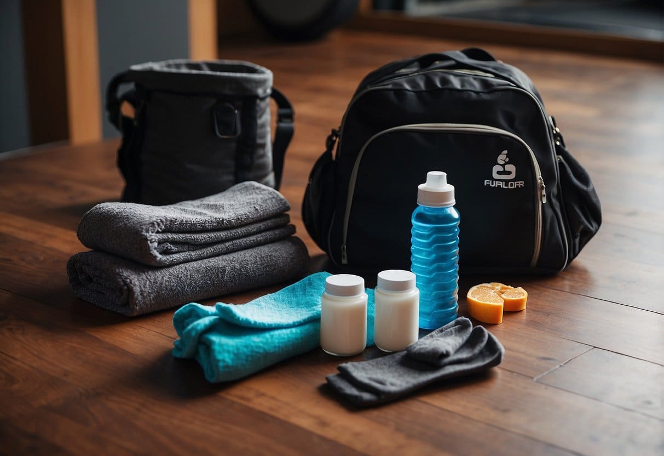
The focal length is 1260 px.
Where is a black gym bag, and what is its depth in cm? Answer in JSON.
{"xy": [474, 159], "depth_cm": 161.4}
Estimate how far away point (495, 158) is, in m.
1.61
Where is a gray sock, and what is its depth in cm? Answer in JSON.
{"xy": [412, 370], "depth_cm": 139.7}
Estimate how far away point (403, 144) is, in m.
1.62
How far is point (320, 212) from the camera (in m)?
1.70
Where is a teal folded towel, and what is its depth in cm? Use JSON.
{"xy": [254, 330], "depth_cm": 142.1}
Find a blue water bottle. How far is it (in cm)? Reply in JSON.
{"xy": [436, 250], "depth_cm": 152.1}
